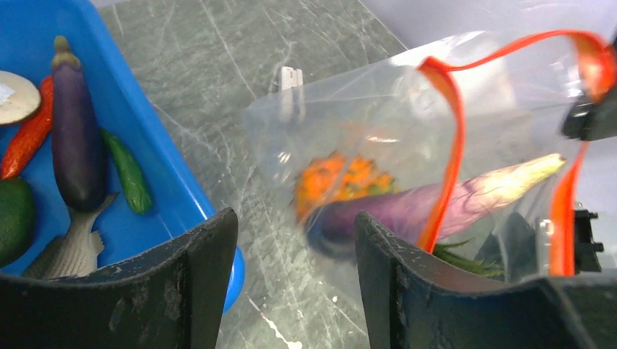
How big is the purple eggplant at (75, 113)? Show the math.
Real size ≈ 19.6 cm
Opposite edges: (70, 47), (84, 211)
Size in pixels = √((84 - 70)² + (211 - 47)²) = 165 px
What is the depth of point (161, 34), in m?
0.508
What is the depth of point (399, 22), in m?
0.741
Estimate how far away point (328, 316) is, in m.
0.413
